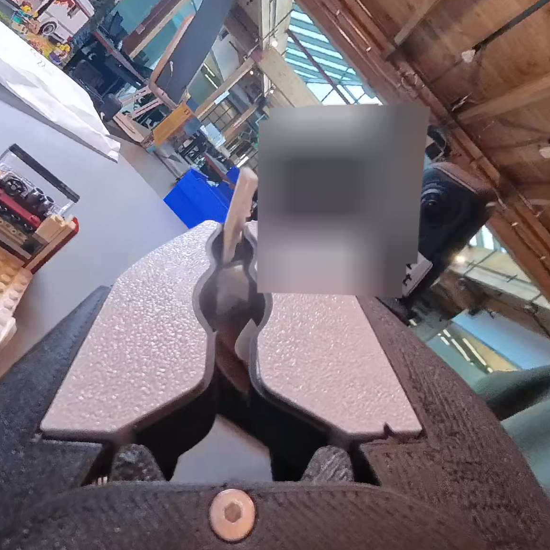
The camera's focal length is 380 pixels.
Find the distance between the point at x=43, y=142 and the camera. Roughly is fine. 41 centimeters or so.
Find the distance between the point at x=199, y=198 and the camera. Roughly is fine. 80 centimeters or so.
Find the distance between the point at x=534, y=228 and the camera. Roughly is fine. 526 centimeters or so.
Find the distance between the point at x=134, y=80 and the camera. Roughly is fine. 346 centimeters or so.
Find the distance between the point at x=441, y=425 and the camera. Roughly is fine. 7 centimeters or so.
